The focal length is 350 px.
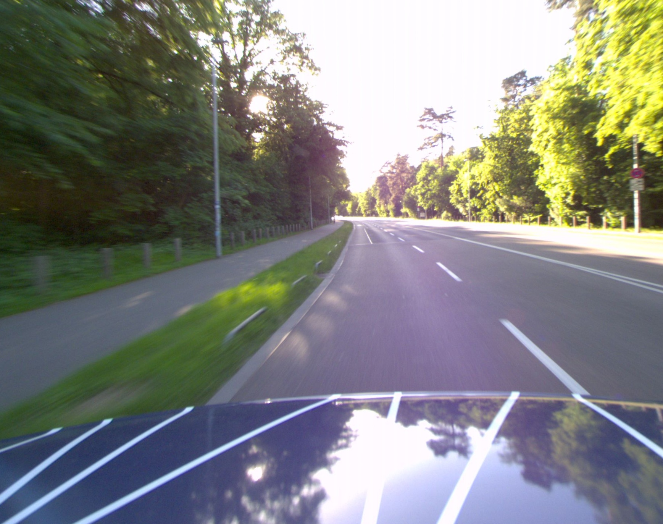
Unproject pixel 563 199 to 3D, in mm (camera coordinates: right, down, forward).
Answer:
(18439, -4812, 24268)

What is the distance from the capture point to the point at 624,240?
13.3m

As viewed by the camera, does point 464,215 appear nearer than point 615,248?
No

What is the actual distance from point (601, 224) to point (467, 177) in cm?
2604

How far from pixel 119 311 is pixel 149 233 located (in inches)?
453

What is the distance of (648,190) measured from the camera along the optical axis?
1755cm

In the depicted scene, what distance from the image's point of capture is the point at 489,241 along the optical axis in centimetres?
1715

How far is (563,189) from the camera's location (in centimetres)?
2260

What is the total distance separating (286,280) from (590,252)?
1046cm

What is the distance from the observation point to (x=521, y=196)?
113 ft

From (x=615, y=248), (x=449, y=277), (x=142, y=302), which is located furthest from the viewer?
(x=615, y=248)

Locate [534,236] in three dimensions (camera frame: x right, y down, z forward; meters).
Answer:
(11.31, -1.30, 17.54)

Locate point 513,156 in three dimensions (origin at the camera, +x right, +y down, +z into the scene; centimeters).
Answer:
(2134, -1226, 3632)

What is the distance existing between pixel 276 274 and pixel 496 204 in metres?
40.5

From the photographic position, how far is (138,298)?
8.70m

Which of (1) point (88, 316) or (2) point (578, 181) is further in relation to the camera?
(2) point (578, 181)

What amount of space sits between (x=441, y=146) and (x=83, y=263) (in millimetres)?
71561

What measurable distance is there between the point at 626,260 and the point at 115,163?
19.6m

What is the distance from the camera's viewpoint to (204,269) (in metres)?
12.7

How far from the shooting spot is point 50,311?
796 cm

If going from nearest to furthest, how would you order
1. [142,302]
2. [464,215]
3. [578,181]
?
[142,302]
[578,181]
[464,215]

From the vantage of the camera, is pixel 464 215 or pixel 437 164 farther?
pixel 437 164

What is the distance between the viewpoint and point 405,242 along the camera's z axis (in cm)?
1874
